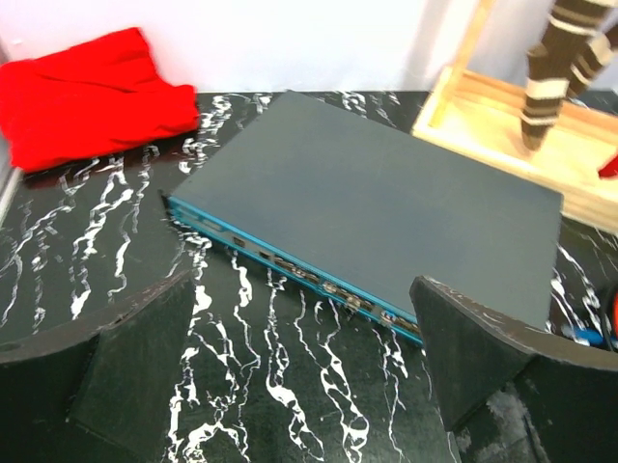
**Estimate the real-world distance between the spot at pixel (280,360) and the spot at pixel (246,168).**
24.7 centimeters.

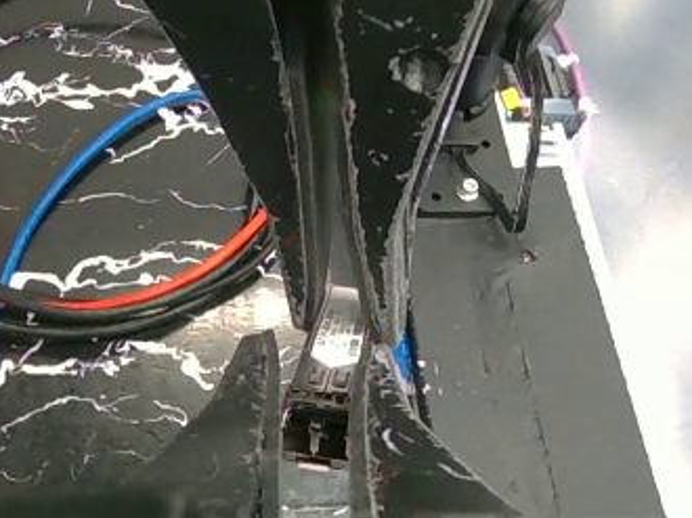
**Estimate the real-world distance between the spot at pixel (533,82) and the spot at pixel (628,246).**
12.5 centimeters.

